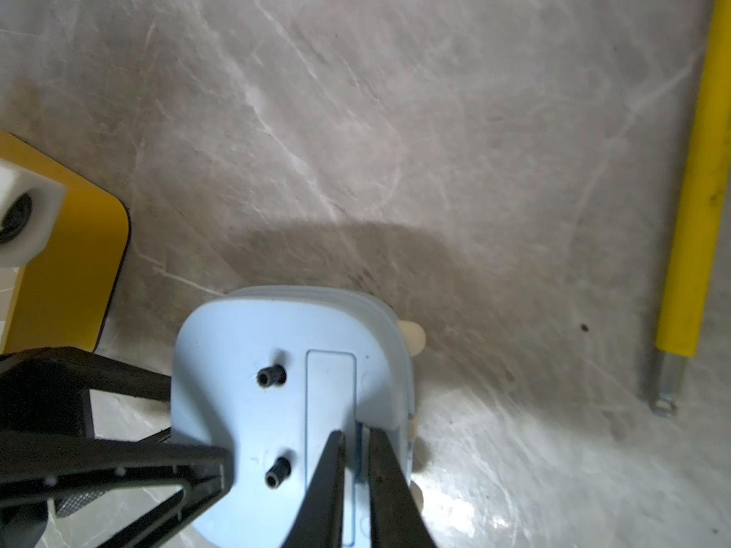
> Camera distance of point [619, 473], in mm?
Around 113 mm
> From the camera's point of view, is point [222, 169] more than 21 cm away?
No
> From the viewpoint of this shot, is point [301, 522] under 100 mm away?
Yes
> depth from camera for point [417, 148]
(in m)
Around 0.129 m
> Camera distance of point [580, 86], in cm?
Around 11.4 cm
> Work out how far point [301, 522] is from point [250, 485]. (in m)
Around 0.058 m
